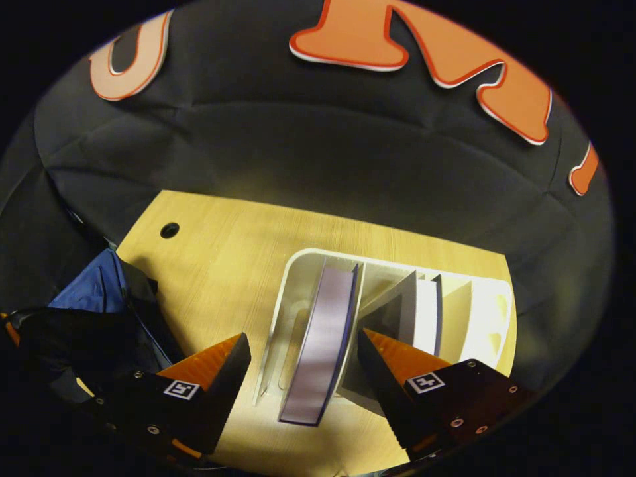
<question>Tell me the distance from the camera to the light wooden table near (228, 252).
A. 605 mm
B. 403 mm</question>
<answer>B.</answer>
<question>Which has the larger depth value, pixel (306, 207) or pixel (187, 365)?
A. pixel (187, 365)
B. pixel (306, 207)</question>
<answer>B.</answer>
<question>From where this photo was taken, how far away is pixel (444, 256)?
A. 4332 mm
B. 2040 mm
C. 453 mm
D. 961 mm</question>
<answer>C.</answer>
<question>What's the camera depth reading for pixel (113, 224)?
A. 479 mm
B. 775 mm</question>
<answer>A.</answer>
<question>Which has the lower depth value, pixel (129, 140) or pixel (225, 377)?
A. pixel (225, 377)
B. pixel (129, 140)</question>
<answer>A.</answer>
